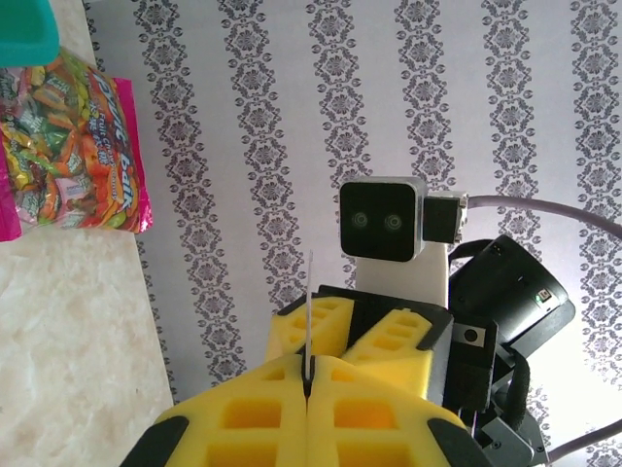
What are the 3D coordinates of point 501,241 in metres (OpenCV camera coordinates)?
(0.129, 0.003, 0.251)

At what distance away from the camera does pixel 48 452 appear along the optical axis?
33.7 cm

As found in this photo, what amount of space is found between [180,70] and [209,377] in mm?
524

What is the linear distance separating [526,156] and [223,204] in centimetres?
50.2

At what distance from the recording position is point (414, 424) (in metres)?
0.061

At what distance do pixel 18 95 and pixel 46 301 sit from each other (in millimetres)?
186

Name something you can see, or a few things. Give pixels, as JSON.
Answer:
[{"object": "card", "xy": [309, 326]}]

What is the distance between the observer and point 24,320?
0.333 meters

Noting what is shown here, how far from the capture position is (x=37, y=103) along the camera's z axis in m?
0.342

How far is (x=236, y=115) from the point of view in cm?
61.9

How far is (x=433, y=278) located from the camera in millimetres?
192

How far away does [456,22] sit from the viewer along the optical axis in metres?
0.587

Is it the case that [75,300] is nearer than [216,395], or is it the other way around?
[216,395]

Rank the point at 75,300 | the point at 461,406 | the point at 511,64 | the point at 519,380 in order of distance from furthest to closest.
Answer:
the point at 511,64
the point at 75,300
the point at 519,380
the point at 461,406

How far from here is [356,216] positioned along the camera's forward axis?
0.667 feet

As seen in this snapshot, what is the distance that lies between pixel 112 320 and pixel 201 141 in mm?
310

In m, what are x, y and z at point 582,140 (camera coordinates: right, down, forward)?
(0.447, -0.155, 0.608)

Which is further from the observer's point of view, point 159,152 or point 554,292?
point 159,152
